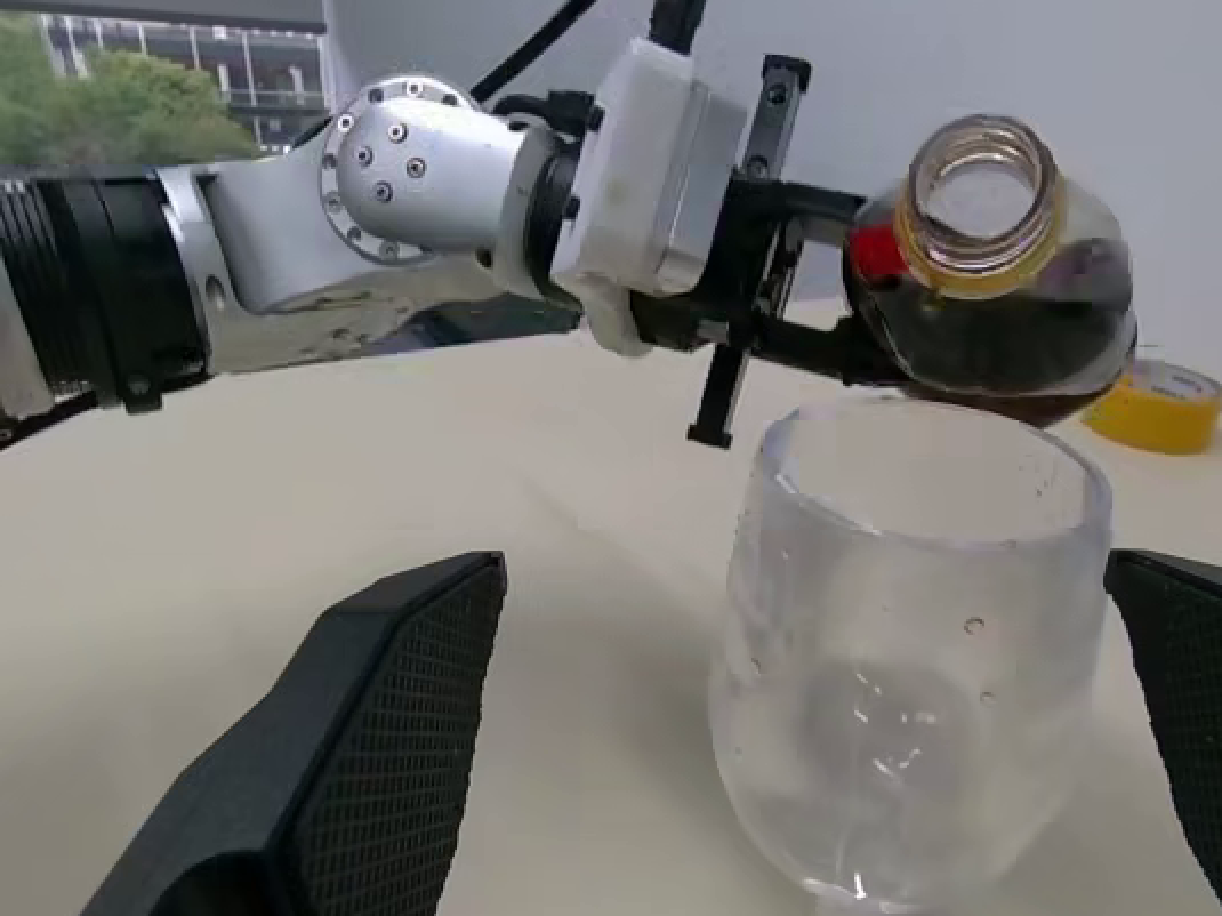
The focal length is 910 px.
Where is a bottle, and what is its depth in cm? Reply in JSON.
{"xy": [987, 270], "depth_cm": 18.1}
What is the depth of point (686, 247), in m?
0.195
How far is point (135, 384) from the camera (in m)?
0.253
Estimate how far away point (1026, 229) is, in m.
0.177
